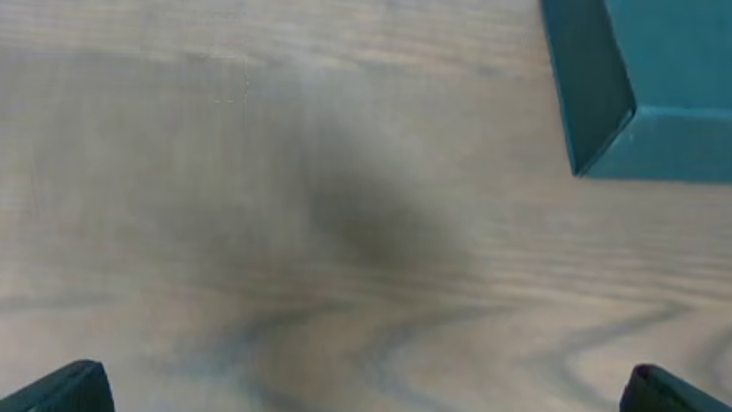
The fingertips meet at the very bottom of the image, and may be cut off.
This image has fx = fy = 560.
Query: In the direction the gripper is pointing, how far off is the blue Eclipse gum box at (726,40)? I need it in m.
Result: 0.282 metres
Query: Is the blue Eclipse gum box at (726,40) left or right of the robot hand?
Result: Right
